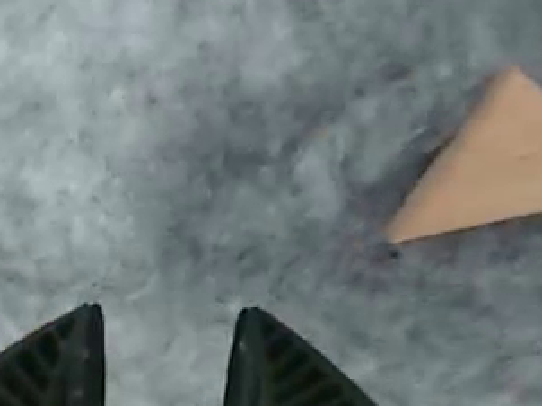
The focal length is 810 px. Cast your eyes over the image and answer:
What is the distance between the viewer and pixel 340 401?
0.354 ft

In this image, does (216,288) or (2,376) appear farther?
(216,288)

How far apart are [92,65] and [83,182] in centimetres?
2.1

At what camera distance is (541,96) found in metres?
0.145

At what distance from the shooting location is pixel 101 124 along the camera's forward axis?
0.141 meters

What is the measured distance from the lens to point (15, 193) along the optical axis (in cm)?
14.1

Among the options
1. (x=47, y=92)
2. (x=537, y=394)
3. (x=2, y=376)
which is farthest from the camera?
(x=537, y=394)

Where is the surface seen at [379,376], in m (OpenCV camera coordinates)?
(0.020, 0.033, 0.156)

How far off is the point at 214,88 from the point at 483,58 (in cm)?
4.7

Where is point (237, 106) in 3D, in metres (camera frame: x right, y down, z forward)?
(-0.006, -0.017, 0.144)

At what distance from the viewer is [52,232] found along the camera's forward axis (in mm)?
143

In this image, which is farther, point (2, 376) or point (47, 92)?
point (47, 92)

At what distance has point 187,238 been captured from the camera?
147 millimetres

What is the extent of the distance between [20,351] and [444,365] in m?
0.083

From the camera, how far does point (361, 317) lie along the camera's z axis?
15.4 cm

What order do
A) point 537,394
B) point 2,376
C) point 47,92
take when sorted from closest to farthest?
point 2,376 → point 47,92 → point 537,394

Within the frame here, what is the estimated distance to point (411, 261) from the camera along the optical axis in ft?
0.502

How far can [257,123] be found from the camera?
14.5 cm

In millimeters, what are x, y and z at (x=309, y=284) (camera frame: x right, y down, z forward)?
(7, 15, 151)

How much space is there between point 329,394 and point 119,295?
0.052m

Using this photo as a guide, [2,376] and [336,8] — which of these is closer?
[2,376]

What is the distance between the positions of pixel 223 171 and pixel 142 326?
3.2 cm
